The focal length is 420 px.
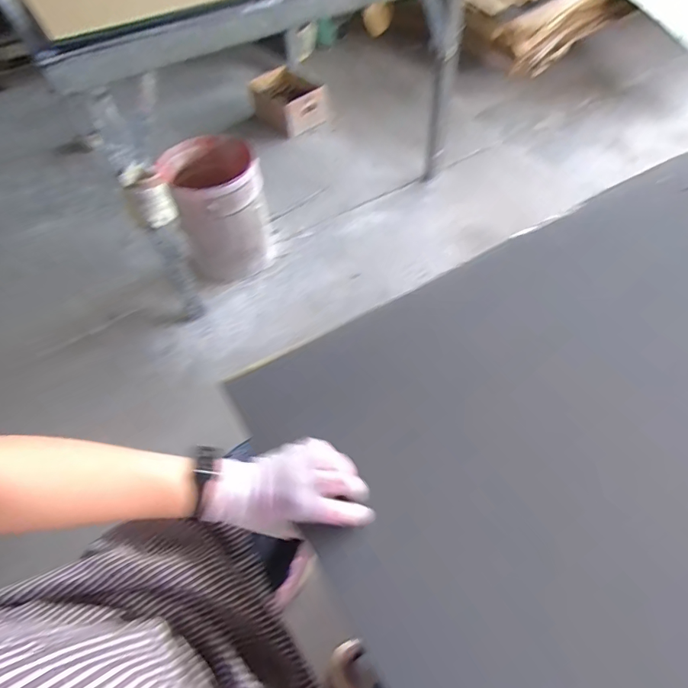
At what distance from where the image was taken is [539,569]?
2.561 ft

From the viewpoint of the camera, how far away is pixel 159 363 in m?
1.350

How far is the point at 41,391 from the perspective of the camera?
132.1 cm

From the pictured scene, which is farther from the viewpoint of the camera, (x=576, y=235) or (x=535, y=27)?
(x=535, y=27)

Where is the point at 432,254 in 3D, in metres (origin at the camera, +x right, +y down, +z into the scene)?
(0.317, -0.322, 1.524)

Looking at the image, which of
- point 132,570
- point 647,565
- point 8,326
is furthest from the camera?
point 8,326

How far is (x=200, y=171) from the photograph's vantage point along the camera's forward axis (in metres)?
1.364

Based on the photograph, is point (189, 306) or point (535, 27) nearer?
point (189, 306)

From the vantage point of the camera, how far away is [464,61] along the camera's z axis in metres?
1.996

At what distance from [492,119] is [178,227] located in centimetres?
155.1

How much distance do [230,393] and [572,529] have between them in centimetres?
94.5

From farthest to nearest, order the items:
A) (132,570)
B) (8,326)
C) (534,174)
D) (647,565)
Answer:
(534,174)
(8,326)
(647,565)
(132,570)

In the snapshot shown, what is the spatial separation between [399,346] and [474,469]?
29.1 cm

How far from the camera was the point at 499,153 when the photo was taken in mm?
1872

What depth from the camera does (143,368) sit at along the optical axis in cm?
135.1

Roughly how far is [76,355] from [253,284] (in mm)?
609

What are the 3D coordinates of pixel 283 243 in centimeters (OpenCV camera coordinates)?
(-23.3, -38.5, 162.7)

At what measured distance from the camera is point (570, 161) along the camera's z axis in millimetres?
1965

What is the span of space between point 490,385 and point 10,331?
4.721ft

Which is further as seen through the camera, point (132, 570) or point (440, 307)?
point (440, 307)

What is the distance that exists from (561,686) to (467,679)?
15.0 cm

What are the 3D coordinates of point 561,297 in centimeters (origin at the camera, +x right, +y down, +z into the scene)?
(41.8, -8.9, 81.3)

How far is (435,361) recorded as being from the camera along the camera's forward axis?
86.2 centimetres
